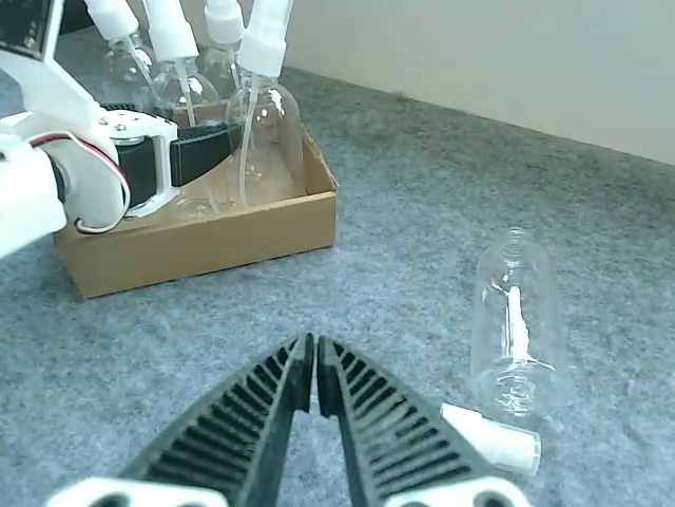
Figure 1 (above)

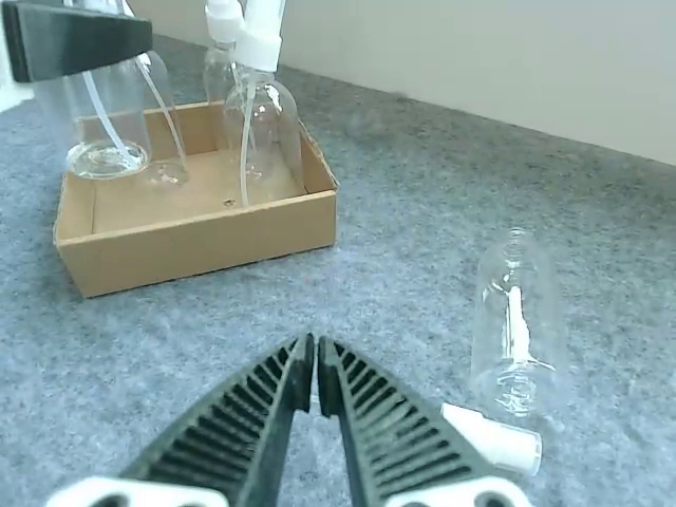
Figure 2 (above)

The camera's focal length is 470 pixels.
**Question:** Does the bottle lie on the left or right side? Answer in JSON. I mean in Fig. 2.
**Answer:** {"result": "right"}

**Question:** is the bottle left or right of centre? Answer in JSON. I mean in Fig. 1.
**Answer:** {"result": "right"}

